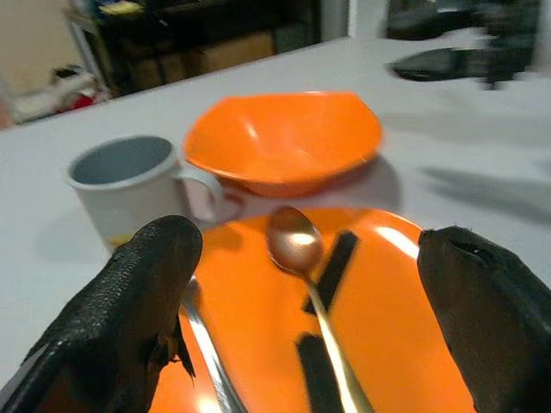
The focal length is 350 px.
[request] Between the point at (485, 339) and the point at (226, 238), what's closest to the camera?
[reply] The point at (485, 339) is nearer the lens.
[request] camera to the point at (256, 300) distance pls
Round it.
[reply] Depth: 24 cm.
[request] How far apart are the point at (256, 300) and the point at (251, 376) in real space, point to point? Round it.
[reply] ~5 cm
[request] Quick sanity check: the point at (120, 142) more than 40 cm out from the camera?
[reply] nope
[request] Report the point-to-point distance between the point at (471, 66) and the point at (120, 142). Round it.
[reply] Roughly 28 cm in a straight line.
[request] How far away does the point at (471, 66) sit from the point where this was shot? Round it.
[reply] Approximately 26 cm.
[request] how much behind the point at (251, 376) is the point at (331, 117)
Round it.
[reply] Just about 19 cm.
